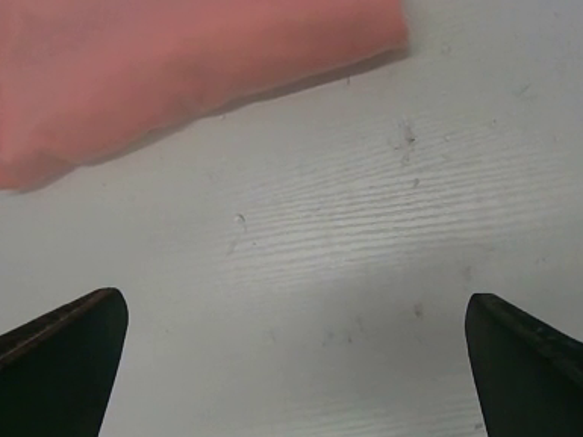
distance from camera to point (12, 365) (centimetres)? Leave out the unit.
9.7
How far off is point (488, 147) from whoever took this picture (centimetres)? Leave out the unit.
28.7
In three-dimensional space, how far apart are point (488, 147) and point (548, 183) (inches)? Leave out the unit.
1.3
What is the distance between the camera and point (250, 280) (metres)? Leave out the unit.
0.311
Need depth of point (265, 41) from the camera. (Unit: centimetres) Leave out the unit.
27.6
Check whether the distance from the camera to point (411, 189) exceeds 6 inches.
Yep
